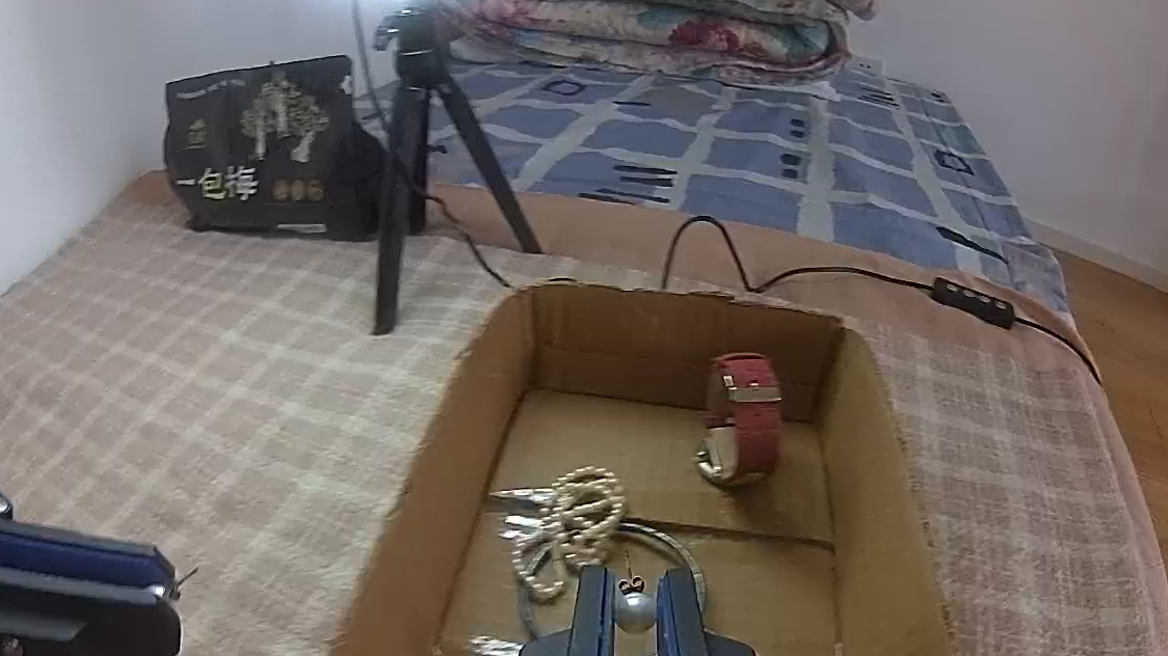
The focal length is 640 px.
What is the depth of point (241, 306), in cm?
39.1
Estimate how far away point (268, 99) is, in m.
0.404
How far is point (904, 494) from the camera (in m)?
0.214
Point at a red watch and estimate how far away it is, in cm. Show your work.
Pixel: (742, 400)
Edge pixels: (737, 486), (745, 353)
Apparent size = √((745 - 737)² + (486 - 353)²) = 133 px
Real size ≈ 5.4 cm
Depth = focal length × real size / apparent size = 640 × 5.4 / 133 = 26.0 cm
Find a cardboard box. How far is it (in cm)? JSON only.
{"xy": [575, 376], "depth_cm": 32.3}
